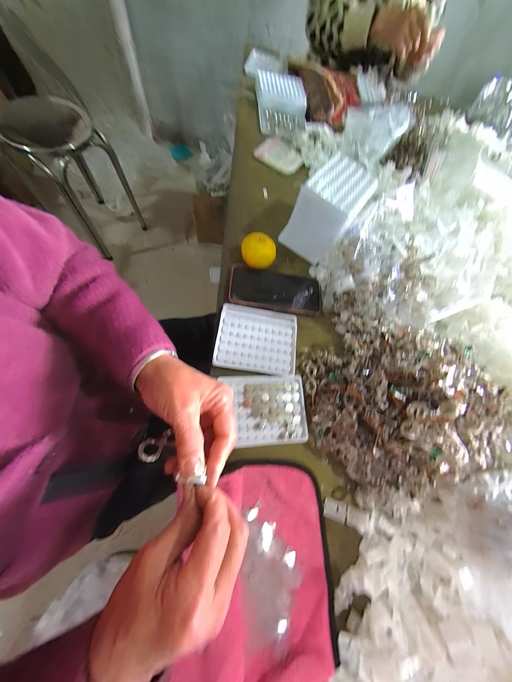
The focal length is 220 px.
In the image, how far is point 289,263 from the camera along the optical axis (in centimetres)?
43.3

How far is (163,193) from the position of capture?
4.337 feet

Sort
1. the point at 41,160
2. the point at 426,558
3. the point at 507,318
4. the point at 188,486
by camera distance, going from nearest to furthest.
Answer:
the point at 188,486 → the point at 426,558 → the point at 507,318 → the point at 41,160

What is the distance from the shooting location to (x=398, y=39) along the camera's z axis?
2.363 ft

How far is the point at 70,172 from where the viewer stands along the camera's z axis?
119.1 centimetres

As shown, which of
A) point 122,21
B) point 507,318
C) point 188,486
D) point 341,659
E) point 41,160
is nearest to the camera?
point 188,486

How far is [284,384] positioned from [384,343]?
0.594 ft

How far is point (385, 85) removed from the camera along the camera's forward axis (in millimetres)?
880

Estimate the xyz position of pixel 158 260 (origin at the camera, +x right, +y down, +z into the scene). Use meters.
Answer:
(-0.565, -0.468, 1.270)

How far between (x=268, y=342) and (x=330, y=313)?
0.461ft

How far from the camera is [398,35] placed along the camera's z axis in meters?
0.70

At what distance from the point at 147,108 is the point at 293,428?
223.3 cm

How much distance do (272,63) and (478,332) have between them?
2.940ft

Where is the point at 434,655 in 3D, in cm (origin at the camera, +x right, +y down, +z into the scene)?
(18.4, 32.5, 22.7)

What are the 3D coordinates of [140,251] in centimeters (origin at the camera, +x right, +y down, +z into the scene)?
(-64.9, -50.4, 124.0)

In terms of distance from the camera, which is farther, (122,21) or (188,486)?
(122,21)

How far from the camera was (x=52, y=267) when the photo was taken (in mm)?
240

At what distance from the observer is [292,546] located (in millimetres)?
281

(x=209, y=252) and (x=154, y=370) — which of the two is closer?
(x=154, y=370)

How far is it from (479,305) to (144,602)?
0.59 m

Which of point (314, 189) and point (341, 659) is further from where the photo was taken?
point (314, 189)

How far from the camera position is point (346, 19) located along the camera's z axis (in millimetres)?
731

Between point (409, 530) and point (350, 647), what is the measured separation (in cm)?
14.0
